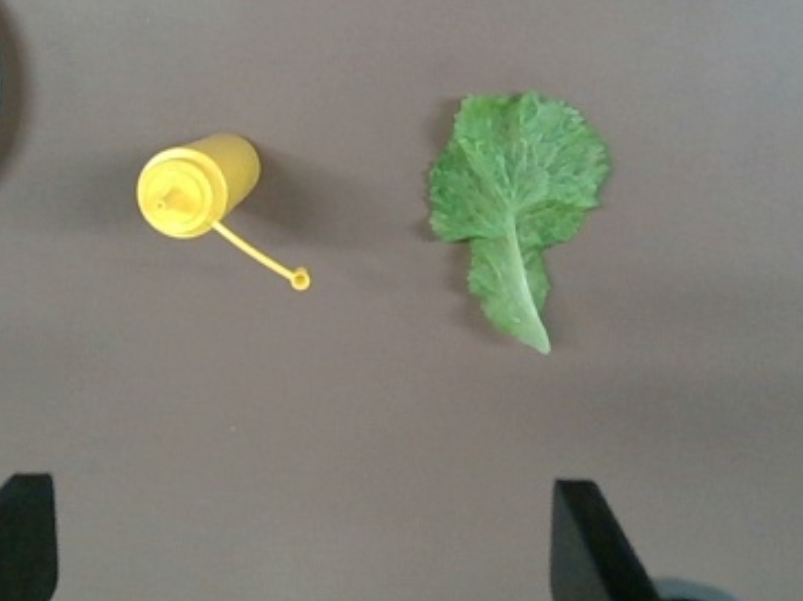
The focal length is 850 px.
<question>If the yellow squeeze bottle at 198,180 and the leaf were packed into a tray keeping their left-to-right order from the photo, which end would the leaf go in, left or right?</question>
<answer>right</answer>
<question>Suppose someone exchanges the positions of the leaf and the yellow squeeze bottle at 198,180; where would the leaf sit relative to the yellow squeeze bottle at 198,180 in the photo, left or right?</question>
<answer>left</answer>
